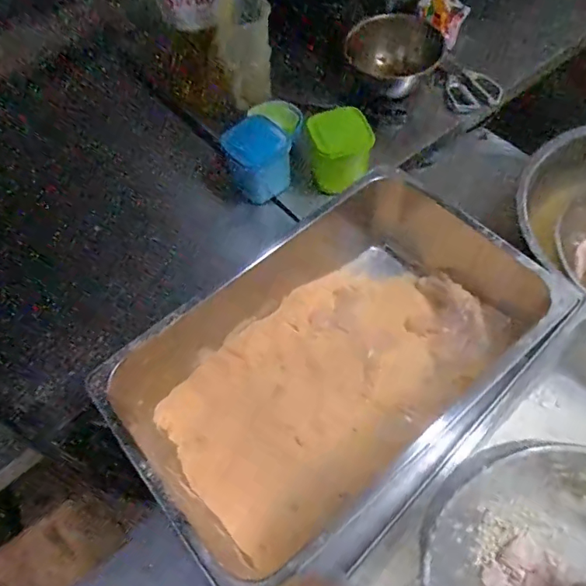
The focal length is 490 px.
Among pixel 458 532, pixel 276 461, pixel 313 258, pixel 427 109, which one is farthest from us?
pixel 427 109

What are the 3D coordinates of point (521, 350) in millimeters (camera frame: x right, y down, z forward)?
(267, 68, 575)

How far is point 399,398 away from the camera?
693 mm

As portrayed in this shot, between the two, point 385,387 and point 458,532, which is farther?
point 385,387

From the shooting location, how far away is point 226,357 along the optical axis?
71.9 cm

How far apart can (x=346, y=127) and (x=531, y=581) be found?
0.64 metres

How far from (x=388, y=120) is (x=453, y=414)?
58.4cm

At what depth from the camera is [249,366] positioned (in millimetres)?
720

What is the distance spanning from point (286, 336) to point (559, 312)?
36.0 centimetres

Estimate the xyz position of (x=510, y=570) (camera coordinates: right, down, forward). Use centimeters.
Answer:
(22.3, 28.5, 50.0)

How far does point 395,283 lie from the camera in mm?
775

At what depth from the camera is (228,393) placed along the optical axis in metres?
0.71

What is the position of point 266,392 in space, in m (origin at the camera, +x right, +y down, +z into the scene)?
(-0.038, 0.146, 0.714)

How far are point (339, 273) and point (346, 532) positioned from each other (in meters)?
0.40

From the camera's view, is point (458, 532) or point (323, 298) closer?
point (458, 532)

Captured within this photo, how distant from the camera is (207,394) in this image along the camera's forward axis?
710 mm

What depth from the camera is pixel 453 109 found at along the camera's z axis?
3.026 feet

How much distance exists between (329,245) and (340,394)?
0.24m

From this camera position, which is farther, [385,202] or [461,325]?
[385,202]

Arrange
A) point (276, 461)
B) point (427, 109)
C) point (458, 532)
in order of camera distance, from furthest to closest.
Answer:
point (427, 109)
point (276, 461)
point (458, 532)

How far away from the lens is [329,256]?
784 millimetres

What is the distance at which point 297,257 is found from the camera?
2.518ft

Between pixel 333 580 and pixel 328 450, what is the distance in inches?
8.93
